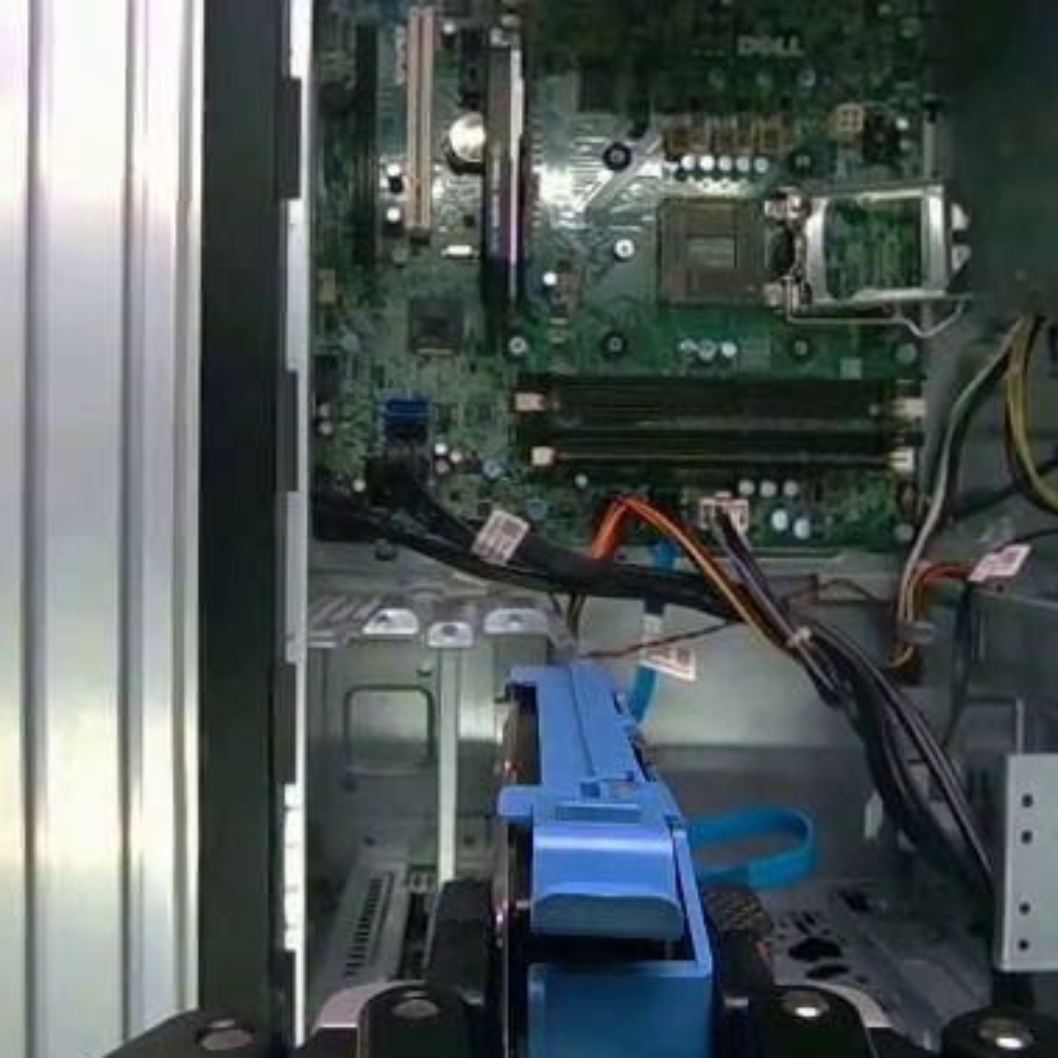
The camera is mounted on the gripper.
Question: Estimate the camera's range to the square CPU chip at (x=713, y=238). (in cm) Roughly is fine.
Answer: 45 cm

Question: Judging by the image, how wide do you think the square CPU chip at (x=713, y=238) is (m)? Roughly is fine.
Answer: 0.04 m

